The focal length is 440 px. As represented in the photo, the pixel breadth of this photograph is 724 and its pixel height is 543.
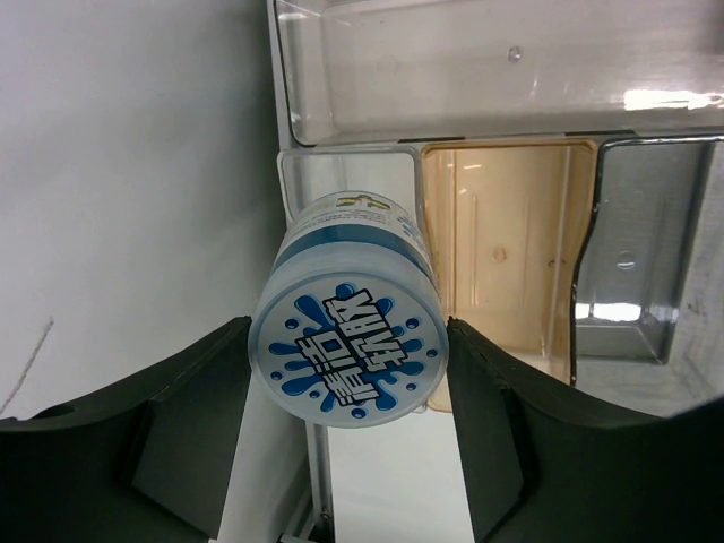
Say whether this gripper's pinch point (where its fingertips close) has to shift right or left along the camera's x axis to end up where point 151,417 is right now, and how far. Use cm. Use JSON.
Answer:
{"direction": "left", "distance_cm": 3.1}

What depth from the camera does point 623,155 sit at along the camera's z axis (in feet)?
0.803

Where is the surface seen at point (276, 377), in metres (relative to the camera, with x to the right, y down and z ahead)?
(-0.029, 0.034, 0.143)

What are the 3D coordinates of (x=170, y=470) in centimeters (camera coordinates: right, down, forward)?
(-3.8, 3.8, 8.5)

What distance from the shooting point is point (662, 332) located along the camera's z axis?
27.8 centimetres

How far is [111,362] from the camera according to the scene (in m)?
0.275

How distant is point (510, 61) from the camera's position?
0.244 metres

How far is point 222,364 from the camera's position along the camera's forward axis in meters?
0.114

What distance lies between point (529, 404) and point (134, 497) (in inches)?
2.65

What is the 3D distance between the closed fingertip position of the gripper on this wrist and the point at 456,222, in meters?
0.162

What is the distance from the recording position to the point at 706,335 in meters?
0.246

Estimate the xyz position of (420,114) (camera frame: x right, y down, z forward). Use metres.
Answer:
(0.033, -0.095, 0.268)

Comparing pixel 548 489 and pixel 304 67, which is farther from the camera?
pixel 304 67

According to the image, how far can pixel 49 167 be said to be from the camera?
0.226 metres

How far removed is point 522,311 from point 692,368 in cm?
10.0

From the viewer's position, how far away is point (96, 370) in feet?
0.873

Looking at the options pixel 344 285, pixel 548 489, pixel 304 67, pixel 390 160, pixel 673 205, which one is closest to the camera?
pixel 548 489

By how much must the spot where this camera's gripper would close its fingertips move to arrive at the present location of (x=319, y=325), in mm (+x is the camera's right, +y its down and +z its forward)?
(-7, -3, -16)

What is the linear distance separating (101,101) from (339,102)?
0.452ft

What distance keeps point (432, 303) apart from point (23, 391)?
223 mm

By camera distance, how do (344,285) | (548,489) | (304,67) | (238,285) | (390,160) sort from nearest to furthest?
1. (548,489)
2. (344,285)
3. (390,160)
4. (304,67)
5. (238,285)

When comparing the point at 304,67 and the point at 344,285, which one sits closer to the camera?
the point at 344,285

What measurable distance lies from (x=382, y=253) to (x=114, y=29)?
9.17 inches

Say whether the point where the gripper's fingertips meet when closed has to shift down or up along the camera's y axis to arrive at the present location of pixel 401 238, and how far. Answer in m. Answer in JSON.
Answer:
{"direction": "up", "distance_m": 0.030}

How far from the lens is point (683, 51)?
221 millimetres

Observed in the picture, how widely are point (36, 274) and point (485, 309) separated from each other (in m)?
0.266
